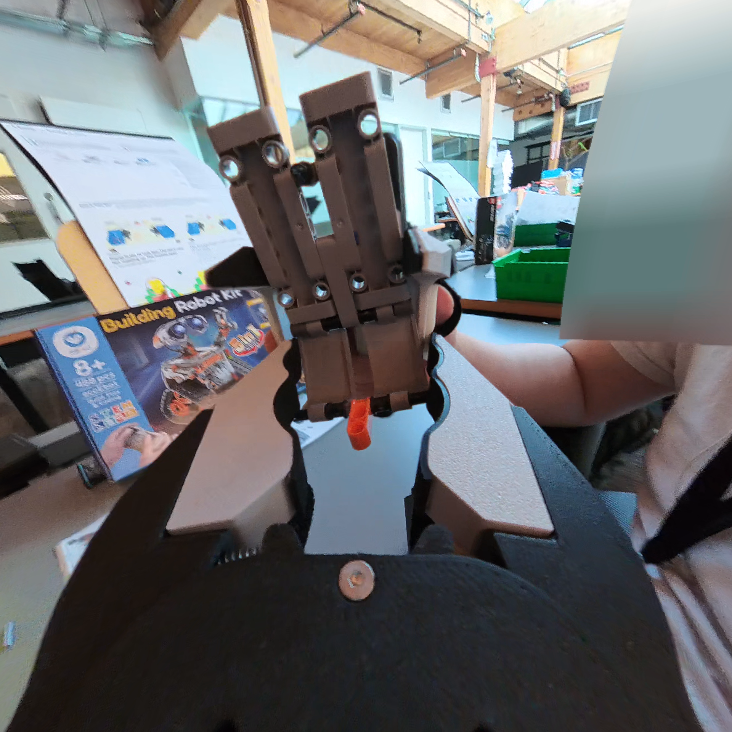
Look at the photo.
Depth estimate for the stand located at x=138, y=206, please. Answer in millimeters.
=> The estimated depth of the stand located at x=138, y=206 from the camera is 536 millimetres.
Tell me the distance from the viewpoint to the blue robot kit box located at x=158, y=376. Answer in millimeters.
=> The blue robot kit box located at x=158, y=376 sits 440 millimetres from the camera.
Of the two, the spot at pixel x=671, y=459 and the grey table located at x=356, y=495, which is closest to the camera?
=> Of the spot at pixel x=671, y=459 and the grey table located at x=356, y=495, the camera is closer to the spot at pixel x=671, y=459.
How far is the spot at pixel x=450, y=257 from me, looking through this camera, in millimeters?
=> In this image, the depth of the spot at pixel x=450, y=257 is roughly 142 millimetres.
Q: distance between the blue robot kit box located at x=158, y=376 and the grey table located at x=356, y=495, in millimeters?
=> The direct distance between the blue robot kit box located at x=158, y=376 and the grey table located at x=356, y=495 works out to 328 millimetres.
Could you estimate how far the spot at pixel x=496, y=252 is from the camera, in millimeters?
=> From where the picture was taken, the spot at pixel x=496, y=252 is about 1312 millimetres away.
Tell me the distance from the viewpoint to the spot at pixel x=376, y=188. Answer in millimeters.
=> The camera is separated from the spot at pixel x=376, y=188 by 103 millimetres.
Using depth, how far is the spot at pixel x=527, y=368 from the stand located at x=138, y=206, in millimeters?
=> As the crow flies, the spot at pixel x=527, y=368 to the stand located at x=138, y=206 is 669 millimetres.
